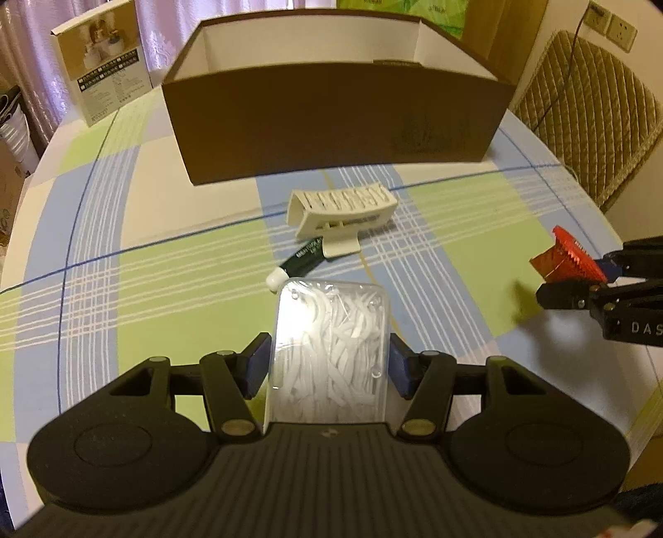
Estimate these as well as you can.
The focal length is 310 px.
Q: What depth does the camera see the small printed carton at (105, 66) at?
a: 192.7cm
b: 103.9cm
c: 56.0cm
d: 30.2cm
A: d
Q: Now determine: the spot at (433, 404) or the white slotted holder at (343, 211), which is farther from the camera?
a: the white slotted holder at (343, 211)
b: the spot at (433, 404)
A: a
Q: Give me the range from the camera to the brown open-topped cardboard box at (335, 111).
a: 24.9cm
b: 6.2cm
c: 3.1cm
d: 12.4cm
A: a
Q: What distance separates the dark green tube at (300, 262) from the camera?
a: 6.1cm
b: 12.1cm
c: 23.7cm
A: c
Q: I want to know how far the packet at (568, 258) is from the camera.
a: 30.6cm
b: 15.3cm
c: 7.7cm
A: b
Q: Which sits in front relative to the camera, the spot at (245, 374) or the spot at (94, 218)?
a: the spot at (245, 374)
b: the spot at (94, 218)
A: a
